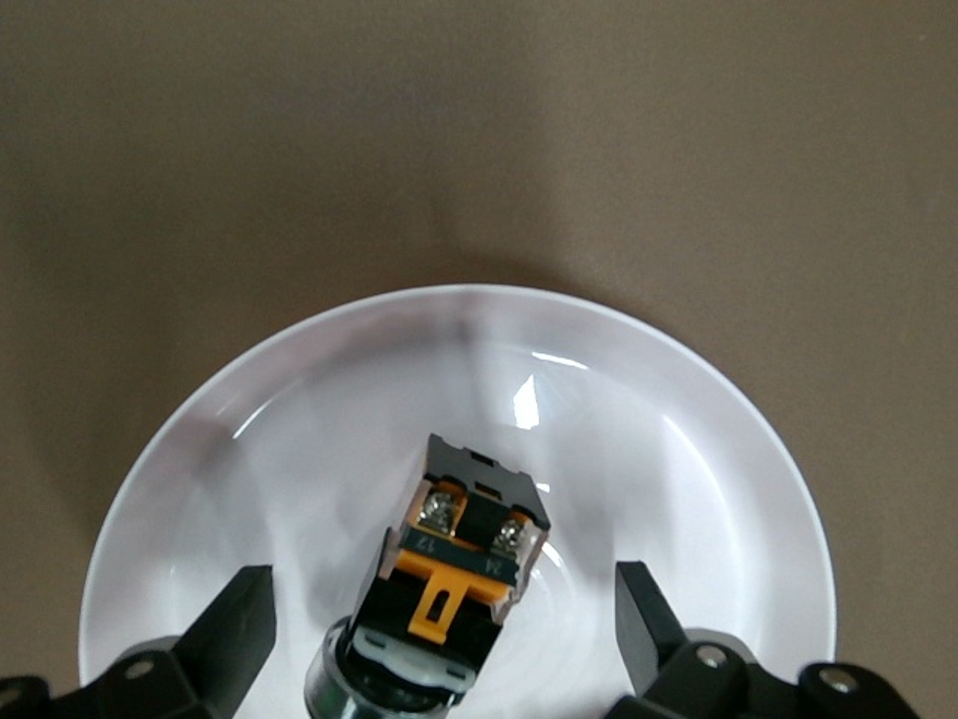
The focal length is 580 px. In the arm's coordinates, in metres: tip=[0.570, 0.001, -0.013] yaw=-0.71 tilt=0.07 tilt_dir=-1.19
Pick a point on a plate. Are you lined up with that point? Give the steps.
Plate: at (285, 465)
Where the gripper would land: (444, 572)
Gap right in the picture ≈ -0.039 m
Gap up in the picture ≈ 0.038 m
Picture right, in the arm's axes = (cos(yaw), sin(yaw)) = (cos(-0.71), sin(-0.71)) = (0.758, -0.652)
Picture up, in the arm's axes = (-sin(yaw), cos(yaw)) = (0.652, 0.758)
Move = gap right × picture right + gap up × picture up = -0.039 × (0.758, -0.652) + 0.038 × (0.652, 0.758) = (-0.005, 0.054) m
Goal = tip + move = (0.570, 0.001) + (-0.005, 0.054) = (0.565, 0.055) m
Distance to move = √((-0.005)² + 0.054²) = 0.054 m
Lined up (within 0.02 m)? 0.054 ≥ 0.02, so no
